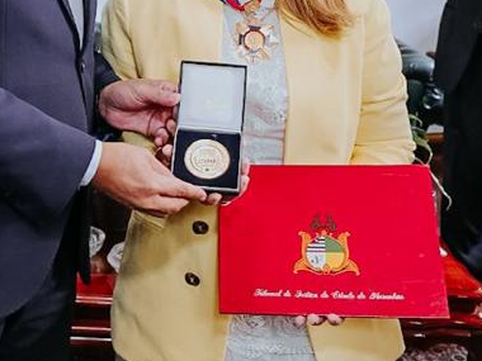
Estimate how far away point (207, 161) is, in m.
1.51
